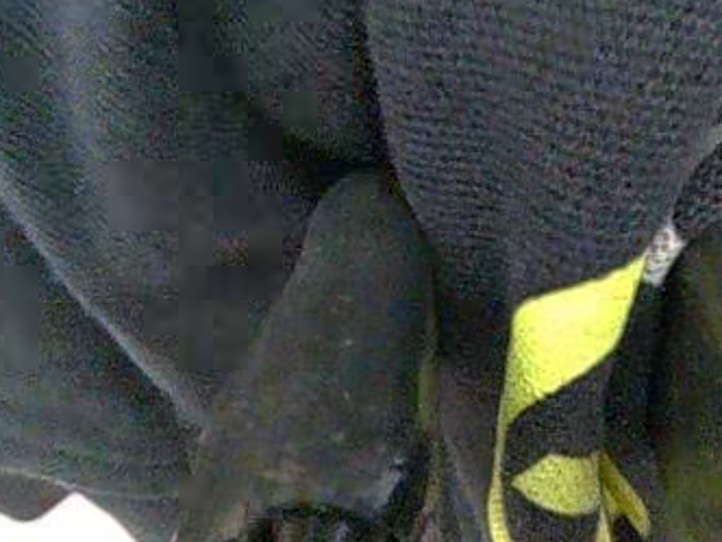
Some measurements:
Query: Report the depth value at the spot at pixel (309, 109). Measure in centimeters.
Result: 8.5 centimeters
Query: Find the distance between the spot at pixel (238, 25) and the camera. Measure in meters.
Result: 0.081 meters
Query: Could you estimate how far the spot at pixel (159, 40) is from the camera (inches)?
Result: 3.2 inches
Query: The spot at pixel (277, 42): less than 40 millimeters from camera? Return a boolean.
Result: False
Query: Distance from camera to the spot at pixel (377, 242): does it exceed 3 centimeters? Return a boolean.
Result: True
